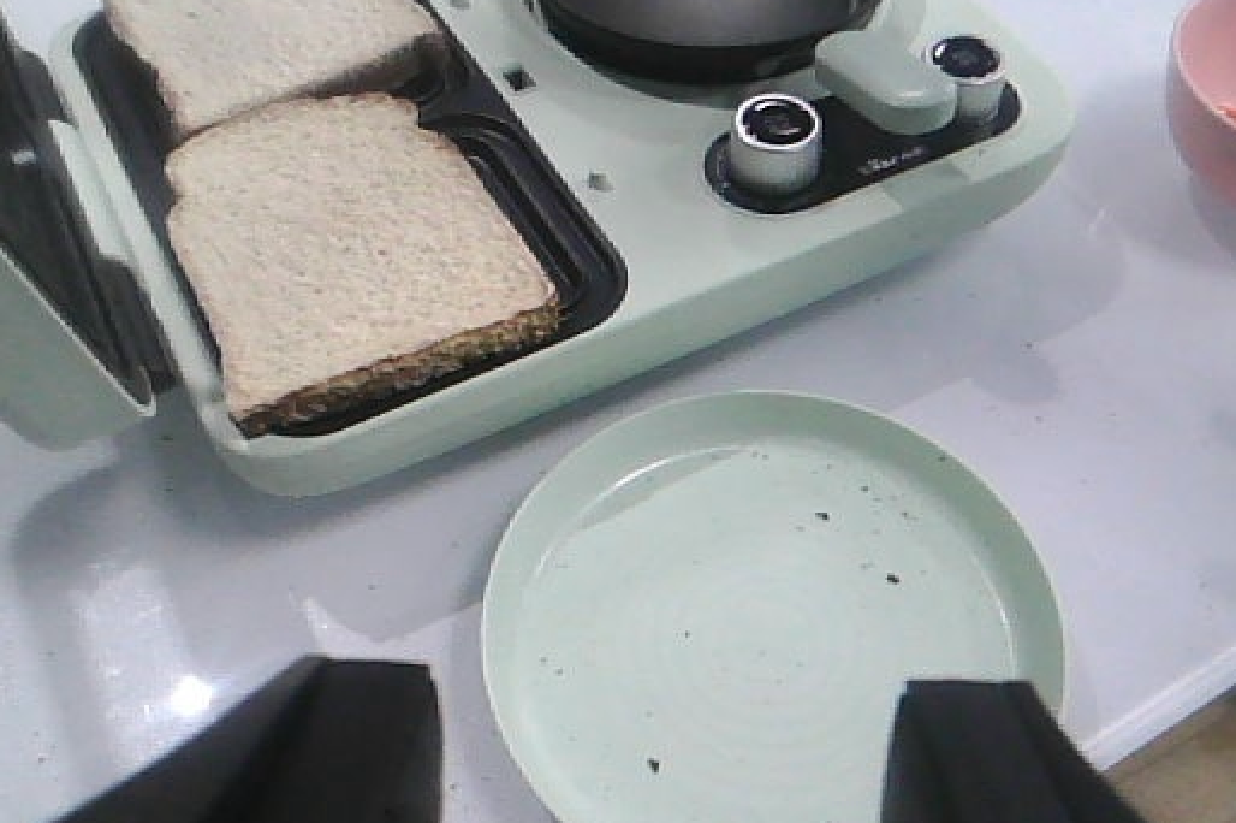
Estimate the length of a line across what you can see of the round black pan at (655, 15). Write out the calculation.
True size ≈ 13.0 cm
Opposite edges: (544, 19), (869, 19)
Size in pixels = 869 - 544 = 325 px
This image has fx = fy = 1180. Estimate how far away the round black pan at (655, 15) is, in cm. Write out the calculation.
Depth = focal length * true size / size in pixels = 1180 * 13.0 / 325 = 47.2 cm
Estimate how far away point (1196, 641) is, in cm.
39.7
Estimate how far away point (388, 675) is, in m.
0.110
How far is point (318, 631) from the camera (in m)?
0.394
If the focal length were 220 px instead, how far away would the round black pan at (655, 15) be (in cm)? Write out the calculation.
Depth = focal length * true size / size in pixels = 220 * 13.0 / 325 = 8.8 cm
